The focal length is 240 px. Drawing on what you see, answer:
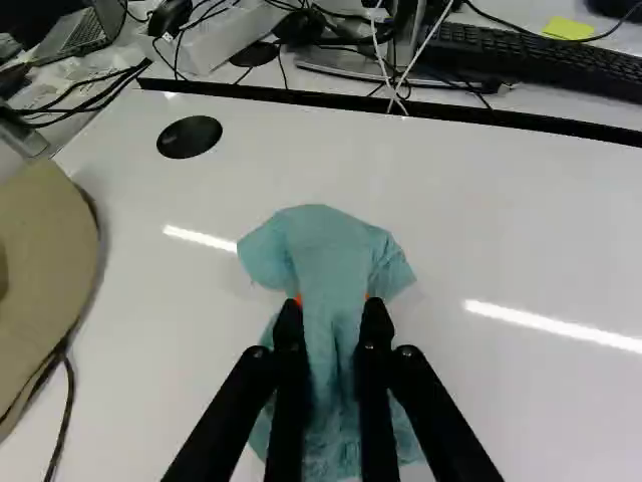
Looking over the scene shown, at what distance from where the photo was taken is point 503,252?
22.0 cm

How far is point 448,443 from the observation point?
0.085 m

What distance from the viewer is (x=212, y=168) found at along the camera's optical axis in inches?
11.39

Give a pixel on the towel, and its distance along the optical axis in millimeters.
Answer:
(331, 251), 154 millimeters

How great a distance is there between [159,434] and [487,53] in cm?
54.1

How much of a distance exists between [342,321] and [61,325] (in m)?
0.240

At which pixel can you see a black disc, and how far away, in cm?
(190, 137), 31.7 cm

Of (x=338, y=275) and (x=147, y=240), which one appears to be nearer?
(x=338, y=275)

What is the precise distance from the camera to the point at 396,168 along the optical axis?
27.6 cm

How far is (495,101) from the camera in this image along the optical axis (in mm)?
318

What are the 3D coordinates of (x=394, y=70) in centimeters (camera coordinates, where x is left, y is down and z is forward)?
(-8.9, -24.7, 32.8)

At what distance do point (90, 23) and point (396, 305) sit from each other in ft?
3.608

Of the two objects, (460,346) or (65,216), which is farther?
(65,216)

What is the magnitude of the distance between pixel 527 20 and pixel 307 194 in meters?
0.569

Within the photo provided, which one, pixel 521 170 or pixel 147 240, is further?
pixel 521 170

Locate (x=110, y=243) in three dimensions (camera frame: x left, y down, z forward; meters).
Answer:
(0.226, -0.007, 0.243)

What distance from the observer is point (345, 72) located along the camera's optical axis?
0.350m

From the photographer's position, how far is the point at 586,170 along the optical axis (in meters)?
0.262

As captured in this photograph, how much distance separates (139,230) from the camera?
0.819ft
